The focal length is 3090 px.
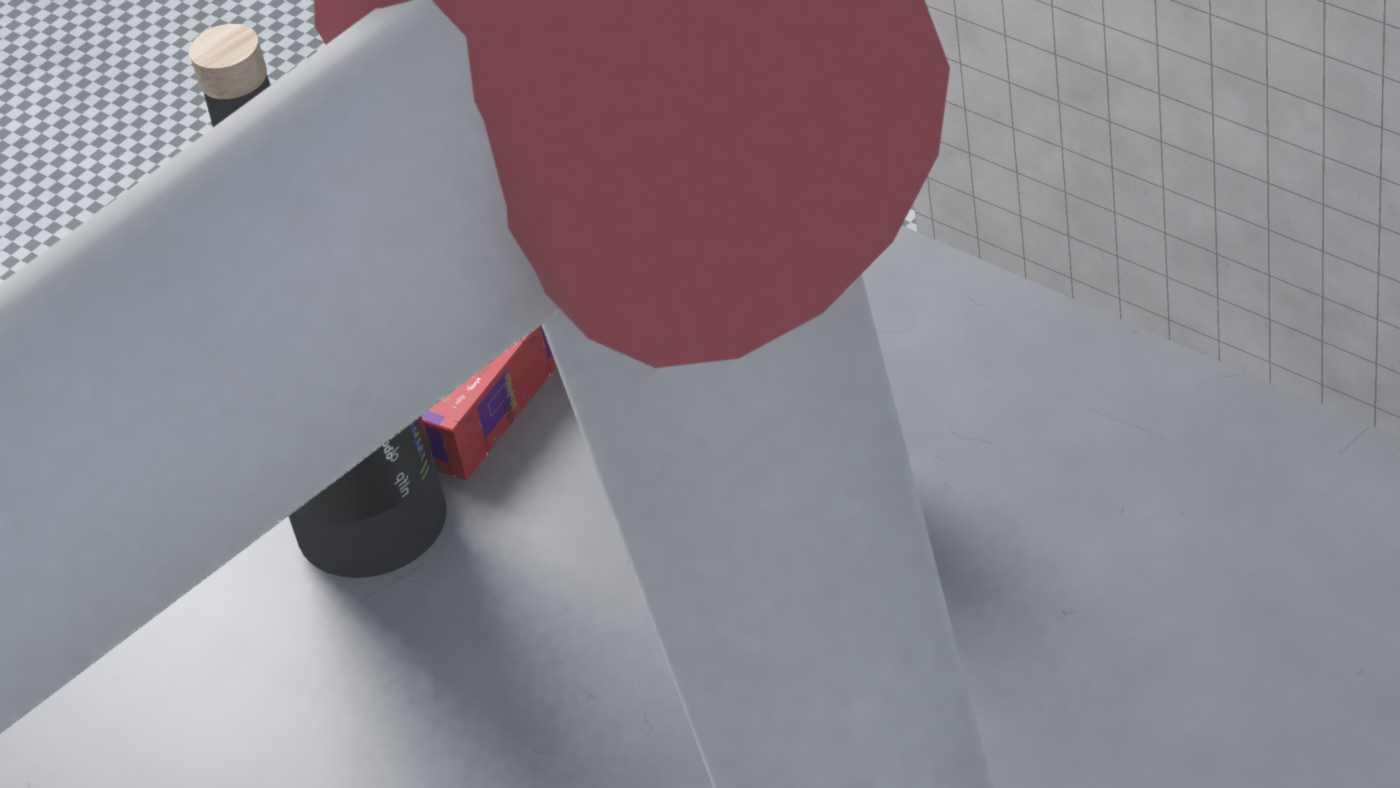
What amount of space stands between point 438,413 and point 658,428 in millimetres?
824

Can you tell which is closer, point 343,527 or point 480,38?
point 480,38

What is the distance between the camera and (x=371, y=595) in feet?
4.914

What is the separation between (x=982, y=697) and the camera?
140.2 centimetres

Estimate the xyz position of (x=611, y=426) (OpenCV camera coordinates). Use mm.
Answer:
(-21, 8, 722)

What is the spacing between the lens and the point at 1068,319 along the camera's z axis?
156.7 cm

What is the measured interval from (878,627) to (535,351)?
804 millimetres

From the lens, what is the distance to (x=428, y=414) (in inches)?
60.16

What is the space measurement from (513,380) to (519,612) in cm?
13.7

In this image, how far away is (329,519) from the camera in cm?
147.9

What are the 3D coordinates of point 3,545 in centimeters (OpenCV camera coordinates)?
(-13.9, 3.0, 61.6)

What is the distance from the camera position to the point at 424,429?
1494 mm

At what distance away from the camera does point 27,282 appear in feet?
2.092

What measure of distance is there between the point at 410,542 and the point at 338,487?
5.8 cm

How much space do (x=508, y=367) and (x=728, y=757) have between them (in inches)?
29.27

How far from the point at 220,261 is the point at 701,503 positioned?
0.501 feet

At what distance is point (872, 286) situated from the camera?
160.4 centimetres

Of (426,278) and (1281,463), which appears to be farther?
(1281,463)

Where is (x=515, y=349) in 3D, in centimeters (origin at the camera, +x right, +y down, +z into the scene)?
(-9.3, -2.2, 155.3)

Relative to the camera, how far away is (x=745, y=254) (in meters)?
0.652

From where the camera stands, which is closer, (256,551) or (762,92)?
(762,92)
